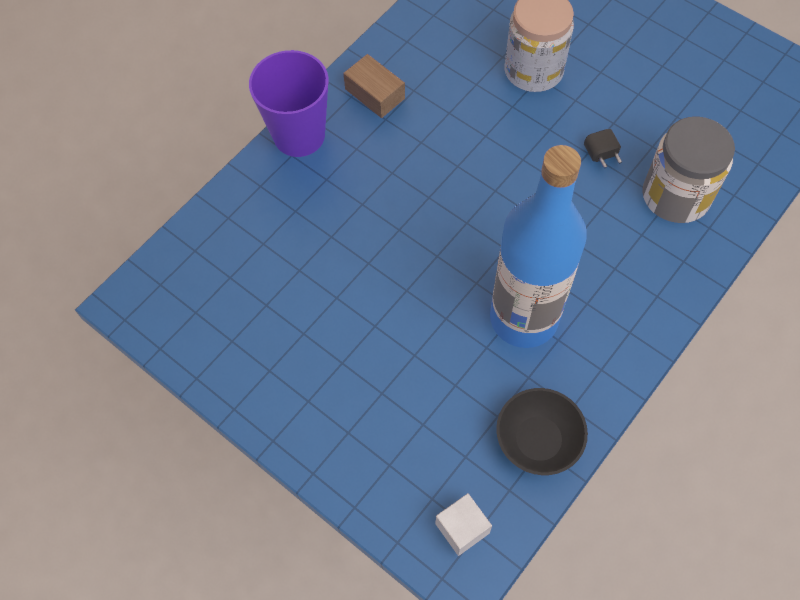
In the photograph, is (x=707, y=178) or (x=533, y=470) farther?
(x=707, y=178)

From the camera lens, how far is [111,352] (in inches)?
71.85

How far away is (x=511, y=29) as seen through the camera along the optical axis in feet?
3.564

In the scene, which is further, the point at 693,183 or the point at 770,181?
the point at 770,181

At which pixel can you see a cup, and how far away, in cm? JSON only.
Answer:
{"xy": [290, 92], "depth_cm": 110.8}

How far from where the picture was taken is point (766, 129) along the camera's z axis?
112.2 centimetres

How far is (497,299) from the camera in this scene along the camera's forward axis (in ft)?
3.125

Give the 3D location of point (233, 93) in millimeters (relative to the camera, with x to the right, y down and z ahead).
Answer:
(-375, -465, 2093)

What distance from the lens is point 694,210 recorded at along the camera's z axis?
3.404 feet

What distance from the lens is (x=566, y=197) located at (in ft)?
2.546

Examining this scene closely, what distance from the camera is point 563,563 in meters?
1.634

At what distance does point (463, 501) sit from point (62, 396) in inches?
44.88

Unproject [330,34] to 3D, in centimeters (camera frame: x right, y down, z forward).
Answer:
(-16.2, -61.7, 216.2)

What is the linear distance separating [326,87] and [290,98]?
3.75 inches

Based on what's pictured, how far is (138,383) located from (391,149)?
0.905 meters

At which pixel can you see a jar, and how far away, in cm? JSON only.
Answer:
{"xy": [538, 43], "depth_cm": 107.2}

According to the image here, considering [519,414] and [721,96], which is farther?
[721,96]

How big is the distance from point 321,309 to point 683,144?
1.406 feet

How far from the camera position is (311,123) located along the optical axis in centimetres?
105.5
